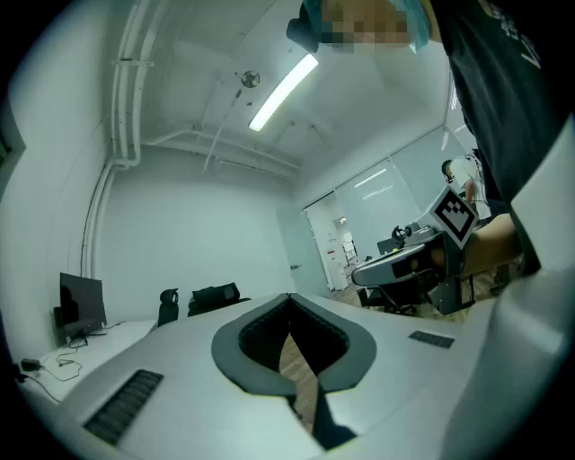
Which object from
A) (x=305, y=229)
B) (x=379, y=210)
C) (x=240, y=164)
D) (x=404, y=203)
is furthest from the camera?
(x=305, y=229)

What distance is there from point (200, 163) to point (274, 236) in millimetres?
2297

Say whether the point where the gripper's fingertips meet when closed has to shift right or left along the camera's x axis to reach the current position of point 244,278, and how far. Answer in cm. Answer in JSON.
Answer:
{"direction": "left", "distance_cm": 75.2}

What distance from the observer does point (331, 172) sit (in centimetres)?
318.2

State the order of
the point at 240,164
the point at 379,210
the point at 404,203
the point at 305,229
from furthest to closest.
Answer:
the point at 305,229 → the point at 240,164 → the point at 379,210 → the point at 404,203

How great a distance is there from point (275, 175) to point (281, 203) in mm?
980

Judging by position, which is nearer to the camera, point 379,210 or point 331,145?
point 379,210

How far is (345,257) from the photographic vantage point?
409.6 centimetres

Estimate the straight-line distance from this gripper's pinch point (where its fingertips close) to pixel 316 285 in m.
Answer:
3.495

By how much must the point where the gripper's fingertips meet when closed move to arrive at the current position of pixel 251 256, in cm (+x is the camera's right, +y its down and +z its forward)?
(-69.6, 46.9, 238.9)

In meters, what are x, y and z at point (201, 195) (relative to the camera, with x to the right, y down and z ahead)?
(-1.603, -0.629, 2.265)

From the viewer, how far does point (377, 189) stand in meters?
2.439

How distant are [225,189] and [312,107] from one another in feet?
8.443

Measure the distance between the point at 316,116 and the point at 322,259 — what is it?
3.623 m

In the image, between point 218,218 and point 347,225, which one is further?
point 347,225

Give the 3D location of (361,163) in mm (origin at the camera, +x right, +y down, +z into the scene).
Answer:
(1656, -1457, 2656)

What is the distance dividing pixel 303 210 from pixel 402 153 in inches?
108.37

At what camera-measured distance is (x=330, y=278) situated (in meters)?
3.701

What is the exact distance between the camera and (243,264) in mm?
2340

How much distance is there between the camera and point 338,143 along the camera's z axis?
304.4cm

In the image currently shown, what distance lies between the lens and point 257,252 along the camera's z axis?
2615mm

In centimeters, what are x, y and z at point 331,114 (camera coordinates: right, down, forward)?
(103.5, -267.0, 253.4)

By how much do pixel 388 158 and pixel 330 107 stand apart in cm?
169.8

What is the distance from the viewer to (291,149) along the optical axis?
3281 millimetres

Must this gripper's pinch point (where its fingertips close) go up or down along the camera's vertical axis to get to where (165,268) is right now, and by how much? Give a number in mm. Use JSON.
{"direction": "down", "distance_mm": 485}

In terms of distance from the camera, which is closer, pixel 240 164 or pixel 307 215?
pixel 240 164

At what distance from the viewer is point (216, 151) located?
2.344 meters
